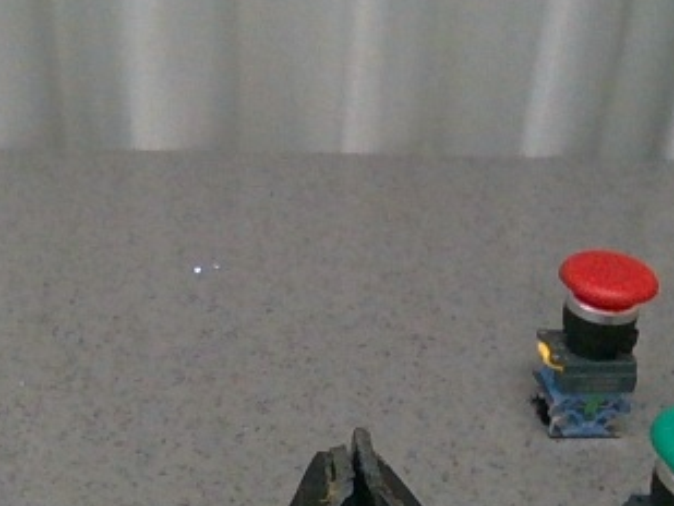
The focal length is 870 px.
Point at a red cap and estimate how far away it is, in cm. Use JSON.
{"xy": [609, 282], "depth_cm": 34.8}
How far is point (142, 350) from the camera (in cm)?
43.8
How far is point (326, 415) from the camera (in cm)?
39.4
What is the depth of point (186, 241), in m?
0.544
